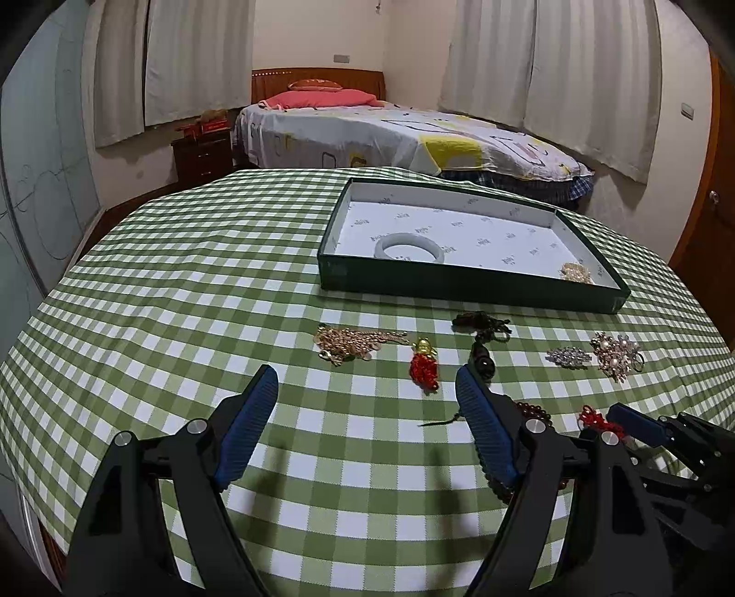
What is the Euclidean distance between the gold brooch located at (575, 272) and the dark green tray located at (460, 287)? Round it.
17 cm
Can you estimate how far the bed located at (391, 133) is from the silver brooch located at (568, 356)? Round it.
63 cm
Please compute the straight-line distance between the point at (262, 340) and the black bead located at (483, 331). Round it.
16 cm
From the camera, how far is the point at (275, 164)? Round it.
132 cm
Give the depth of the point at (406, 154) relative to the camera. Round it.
59 cm
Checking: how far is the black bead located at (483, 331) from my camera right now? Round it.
20 cm
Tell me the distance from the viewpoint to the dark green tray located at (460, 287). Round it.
22 cm
